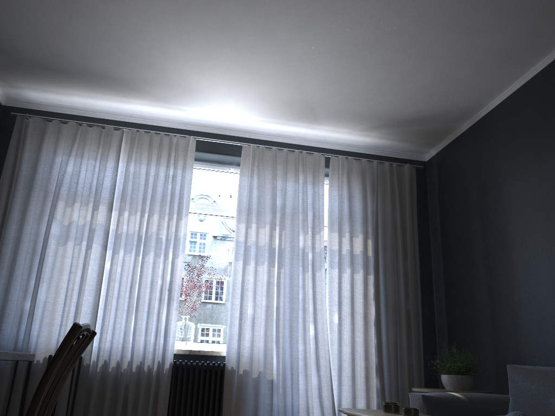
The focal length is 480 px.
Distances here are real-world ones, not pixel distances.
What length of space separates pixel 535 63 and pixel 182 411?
153 inches

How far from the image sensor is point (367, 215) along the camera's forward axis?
4689 mm

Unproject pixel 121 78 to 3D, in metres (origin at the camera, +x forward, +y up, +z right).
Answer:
(4.08, 1.16, -1.32)

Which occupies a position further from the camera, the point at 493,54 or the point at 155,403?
the point at 155,403

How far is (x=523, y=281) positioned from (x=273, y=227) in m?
2.09

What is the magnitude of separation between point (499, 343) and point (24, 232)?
399 cm

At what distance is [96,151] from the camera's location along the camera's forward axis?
14.3 ft

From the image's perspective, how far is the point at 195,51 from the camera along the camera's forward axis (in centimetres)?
368

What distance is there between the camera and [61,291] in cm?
398

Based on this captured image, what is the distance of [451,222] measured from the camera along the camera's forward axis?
4.65 meters

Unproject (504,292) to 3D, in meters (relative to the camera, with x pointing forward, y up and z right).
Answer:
(3.79, -0.61, 1.80)

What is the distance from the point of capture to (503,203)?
3918mm

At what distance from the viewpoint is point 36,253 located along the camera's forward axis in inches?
158

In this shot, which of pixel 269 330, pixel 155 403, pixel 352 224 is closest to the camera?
pixel 155 403

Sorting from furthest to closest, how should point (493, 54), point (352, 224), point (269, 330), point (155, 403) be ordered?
point (352, 224), point (269, 330), point (155, 403), point (493, 54)

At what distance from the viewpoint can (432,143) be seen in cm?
498

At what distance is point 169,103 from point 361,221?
7.02ft

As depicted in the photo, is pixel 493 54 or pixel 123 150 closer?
pixel 493 54

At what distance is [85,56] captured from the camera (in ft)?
12.4

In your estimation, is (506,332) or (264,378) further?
(264,378)

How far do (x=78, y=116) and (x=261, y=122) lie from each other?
175 cm

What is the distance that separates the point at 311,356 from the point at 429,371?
1.24 metres

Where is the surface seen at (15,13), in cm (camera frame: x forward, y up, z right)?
(336, 141, -183)
